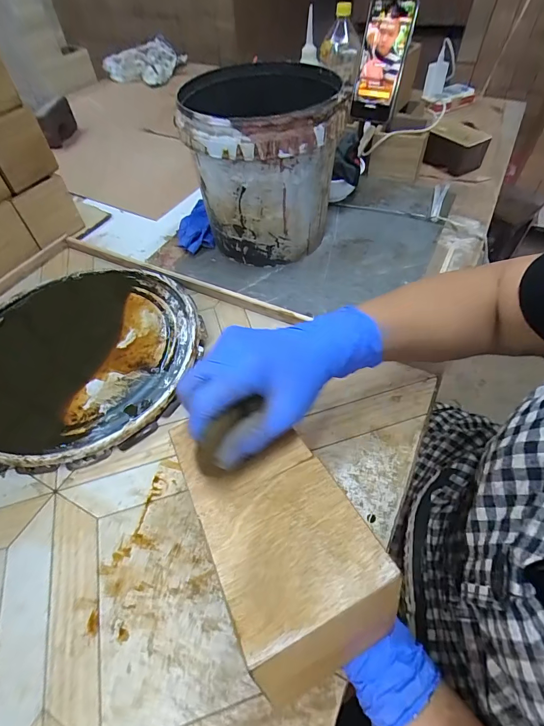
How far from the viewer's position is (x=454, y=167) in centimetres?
69.8

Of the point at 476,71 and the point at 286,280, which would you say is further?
the point at 476,71

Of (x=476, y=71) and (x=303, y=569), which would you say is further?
(x=476, y=71)

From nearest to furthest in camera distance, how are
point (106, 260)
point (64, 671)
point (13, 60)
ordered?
point (64, 671)
point (106, 260)
point (13, 60)

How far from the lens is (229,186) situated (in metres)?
0.448

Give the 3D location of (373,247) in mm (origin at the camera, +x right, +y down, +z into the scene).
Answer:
(156, -178, 560)

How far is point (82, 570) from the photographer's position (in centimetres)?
31.2

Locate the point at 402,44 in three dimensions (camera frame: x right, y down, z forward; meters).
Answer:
(0.206, -0.504, 0.577)

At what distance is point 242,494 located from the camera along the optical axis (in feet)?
0.783

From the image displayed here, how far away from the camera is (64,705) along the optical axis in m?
0.262

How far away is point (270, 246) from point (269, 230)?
0.091 feet

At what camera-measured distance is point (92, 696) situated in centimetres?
26.4

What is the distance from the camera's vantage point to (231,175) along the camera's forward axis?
433 mm

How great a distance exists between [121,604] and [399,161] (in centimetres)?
76.0

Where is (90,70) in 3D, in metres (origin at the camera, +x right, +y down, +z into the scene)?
(-0.513, -0.824, 1.028)

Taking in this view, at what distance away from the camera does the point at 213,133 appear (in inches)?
15.61

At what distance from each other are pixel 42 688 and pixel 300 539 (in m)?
0.239

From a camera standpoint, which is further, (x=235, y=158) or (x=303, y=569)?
(x=235, y=158)

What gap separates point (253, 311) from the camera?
0.491 metres

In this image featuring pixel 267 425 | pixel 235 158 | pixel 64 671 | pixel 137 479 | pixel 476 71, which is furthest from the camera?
pixel 476 71

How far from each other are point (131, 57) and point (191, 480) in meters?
1.255

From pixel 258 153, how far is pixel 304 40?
47.4cm

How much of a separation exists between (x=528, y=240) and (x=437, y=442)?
55.36 inches
